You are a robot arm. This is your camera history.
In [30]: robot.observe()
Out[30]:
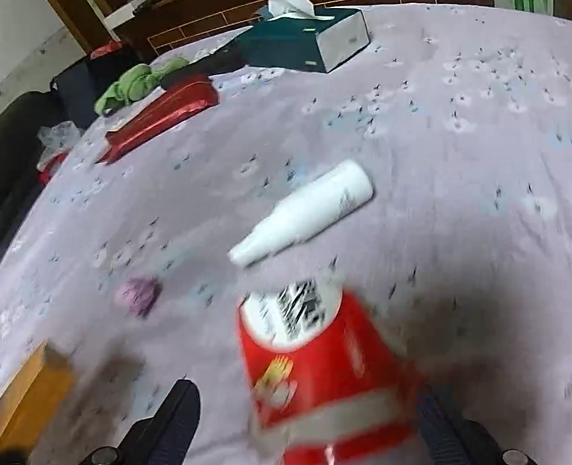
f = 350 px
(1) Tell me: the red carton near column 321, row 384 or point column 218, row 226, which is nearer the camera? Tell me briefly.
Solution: The red carton near column 321, row 384 is closer to the camera.
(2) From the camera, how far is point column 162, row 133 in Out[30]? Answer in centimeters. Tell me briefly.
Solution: Maybe 41.4 centimetres.
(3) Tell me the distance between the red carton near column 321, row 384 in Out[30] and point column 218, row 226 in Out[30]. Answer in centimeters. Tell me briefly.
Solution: Straight line: 15.8 centimetres.
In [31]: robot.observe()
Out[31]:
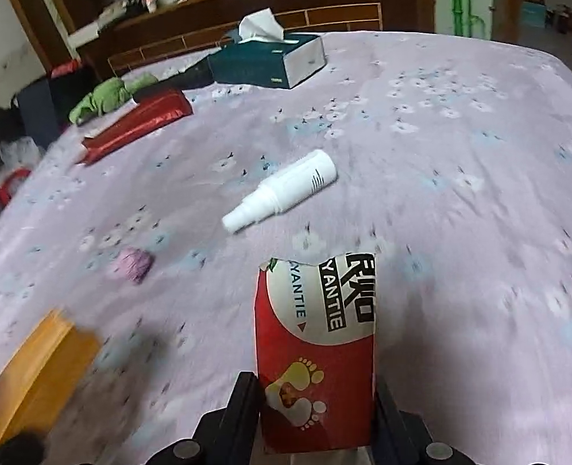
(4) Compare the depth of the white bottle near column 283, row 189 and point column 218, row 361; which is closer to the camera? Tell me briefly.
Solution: Point column 218, row 361 is closer to the camera.
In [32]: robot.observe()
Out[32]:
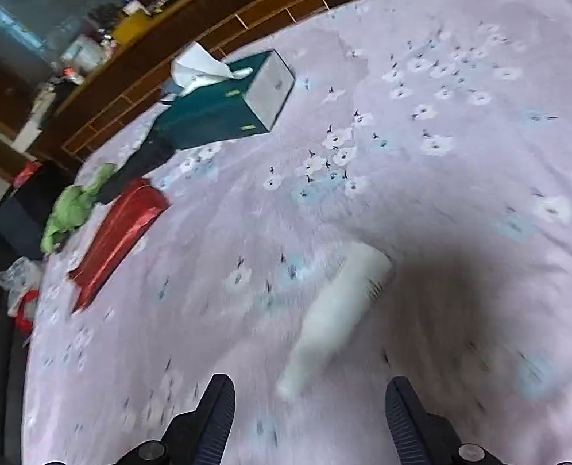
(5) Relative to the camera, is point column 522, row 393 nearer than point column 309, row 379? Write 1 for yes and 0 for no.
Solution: 1
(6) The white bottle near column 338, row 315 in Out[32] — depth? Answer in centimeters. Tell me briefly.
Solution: 18.9 centimetres.
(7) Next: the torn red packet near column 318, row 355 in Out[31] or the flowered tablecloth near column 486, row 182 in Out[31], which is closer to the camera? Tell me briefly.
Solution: That's the torn red packet.
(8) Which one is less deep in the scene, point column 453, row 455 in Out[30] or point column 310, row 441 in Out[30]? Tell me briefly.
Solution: Closer: point column 453, row 455 in Out[30]
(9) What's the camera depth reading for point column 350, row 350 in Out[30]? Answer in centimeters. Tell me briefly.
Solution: I'd estimate 15.0 centimetres.
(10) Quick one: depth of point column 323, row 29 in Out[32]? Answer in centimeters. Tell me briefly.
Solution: Its depth is about 42.1 centimetres.
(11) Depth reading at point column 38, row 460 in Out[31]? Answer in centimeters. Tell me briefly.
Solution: About 10.2 centimetres from the camera.
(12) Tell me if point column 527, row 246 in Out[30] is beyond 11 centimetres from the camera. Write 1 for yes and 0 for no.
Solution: 1
